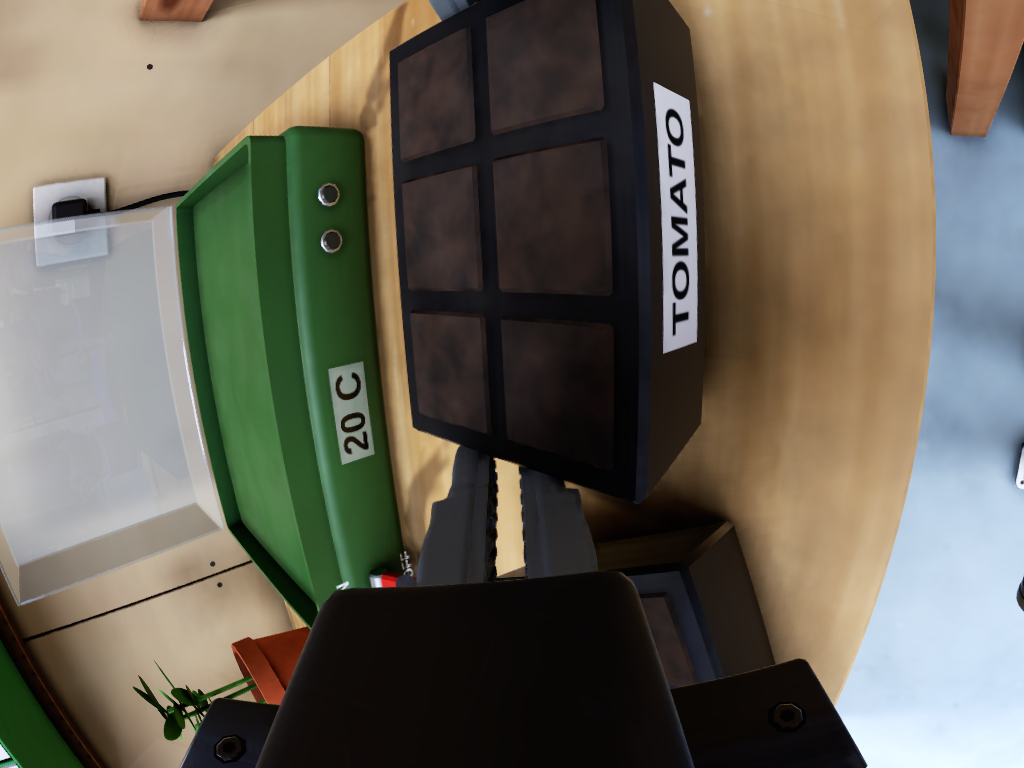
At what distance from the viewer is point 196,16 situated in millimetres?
417

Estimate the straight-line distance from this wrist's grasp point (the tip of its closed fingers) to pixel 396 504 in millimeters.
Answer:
172

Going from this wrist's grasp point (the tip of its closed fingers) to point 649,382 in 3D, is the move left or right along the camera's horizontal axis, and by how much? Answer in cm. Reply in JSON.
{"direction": "right", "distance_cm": 3.1}

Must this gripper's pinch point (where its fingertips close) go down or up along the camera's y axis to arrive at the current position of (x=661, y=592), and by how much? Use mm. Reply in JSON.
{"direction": "down", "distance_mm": 33}

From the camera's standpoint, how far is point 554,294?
4.71 inches

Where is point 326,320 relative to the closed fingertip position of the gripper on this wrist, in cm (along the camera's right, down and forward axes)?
(-9.7, -5.8, 9.8)

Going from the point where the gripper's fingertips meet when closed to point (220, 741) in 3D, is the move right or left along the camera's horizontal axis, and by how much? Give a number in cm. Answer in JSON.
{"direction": "left", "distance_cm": 3.6}

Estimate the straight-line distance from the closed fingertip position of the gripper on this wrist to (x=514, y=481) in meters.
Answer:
0.074

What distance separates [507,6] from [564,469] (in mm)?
119

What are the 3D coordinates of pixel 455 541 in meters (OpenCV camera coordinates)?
(-0.012, 0.034, 0.109)

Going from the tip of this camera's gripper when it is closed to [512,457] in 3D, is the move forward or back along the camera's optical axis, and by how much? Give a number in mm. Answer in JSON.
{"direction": "back", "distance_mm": 25}

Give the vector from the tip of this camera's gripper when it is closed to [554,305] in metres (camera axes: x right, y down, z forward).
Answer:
(0.011, -0.043, -0.046)

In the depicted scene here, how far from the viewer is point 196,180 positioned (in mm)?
485

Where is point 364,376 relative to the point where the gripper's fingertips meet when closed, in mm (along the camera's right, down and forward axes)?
(-81, -29, 119)

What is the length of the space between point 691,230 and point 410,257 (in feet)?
0.269

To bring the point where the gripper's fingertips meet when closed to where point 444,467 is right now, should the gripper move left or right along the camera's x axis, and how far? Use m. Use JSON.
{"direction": "left", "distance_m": 0.034}

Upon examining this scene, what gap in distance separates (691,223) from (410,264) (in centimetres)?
8.3

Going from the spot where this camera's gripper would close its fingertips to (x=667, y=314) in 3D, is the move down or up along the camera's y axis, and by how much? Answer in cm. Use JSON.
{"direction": "up", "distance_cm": 4.0}

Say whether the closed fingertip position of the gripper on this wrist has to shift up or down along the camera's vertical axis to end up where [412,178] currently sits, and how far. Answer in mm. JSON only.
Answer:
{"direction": "up", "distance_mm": 86}

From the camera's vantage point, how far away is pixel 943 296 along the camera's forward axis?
2.277ft
